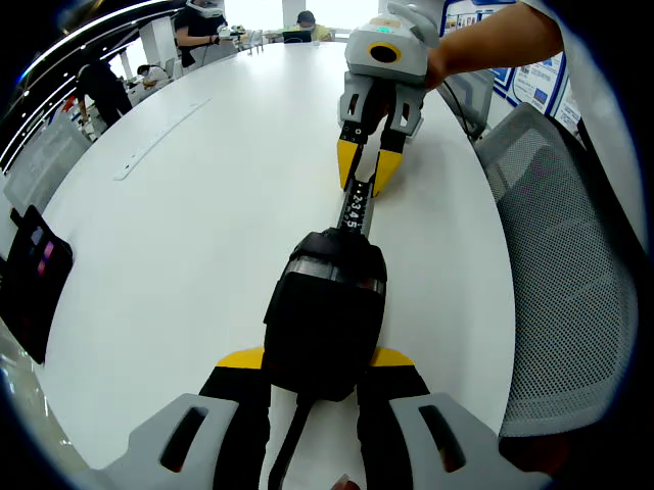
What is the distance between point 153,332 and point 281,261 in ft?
0.455

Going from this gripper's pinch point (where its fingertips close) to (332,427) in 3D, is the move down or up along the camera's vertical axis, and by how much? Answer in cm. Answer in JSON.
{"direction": "down", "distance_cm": 6.6}

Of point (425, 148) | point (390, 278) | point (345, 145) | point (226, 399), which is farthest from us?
point (425, 148)

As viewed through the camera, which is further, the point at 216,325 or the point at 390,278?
the point at 390,278

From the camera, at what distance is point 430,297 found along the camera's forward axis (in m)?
0.163

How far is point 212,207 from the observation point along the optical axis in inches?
8.19

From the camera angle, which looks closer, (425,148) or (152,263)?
(152,263)

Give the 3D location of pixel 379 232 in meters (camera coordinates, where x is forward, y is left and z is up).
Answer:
(0.195, -0.054, 0.014)

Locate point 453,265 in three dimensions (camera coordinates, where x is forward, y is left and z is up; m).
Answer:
(0.178, -0.125, -0.017)

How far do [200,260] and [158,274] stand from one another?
0.169ft

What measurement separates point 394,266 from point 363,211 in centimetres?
5.8

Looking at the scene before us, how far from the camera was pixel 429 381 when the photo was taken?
0.129 metres

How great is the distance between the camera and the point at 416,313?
15.6 cm

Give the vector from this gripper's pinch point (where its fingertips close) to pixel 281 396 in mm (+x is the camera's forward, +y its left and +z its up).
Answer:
(8, 31, -45)

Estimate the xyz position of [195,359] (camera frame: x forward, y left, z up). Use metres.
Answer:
(0.133, 0.099, -0.088)

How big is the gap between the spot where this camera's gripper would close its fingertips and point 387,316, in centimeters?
6.2

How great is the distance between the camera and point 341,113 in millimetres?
190

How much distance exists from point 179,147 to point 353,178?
29.7 cm

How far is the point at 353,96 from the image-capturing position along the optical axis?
18.3 centimetres

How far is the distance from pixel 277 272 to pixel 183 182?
0.188m

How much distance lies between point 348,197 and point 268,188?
87 mm

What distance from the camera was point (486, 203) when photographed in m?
0.222

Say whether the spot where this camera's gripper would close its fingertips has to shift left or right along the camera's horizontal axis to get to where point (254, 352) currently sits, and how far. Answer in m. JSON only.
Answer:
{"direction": "left", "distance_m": 0.036}

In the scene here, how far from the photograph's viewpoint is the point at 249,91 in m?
0.397

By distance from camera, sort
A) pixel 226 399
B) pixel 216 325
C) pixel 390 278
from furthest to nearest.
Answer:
1. pixel 390 278
2. pixel 216 325
3. pixel 226 399

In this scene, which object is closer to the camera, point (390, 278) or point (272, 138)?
point (390, 278)

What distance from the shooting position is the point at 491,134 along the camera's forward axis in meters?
0.255
